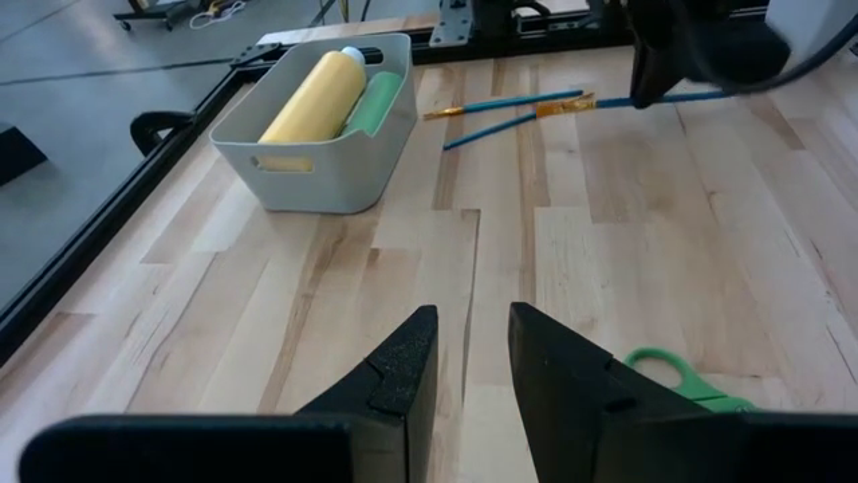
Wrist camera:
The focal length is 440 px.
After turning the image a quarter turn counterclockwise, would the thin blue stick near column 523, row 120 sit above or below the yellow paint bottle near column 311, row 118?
above
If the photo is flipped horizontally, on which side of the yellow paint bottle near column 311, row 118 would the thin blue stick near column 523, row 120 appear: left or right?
left
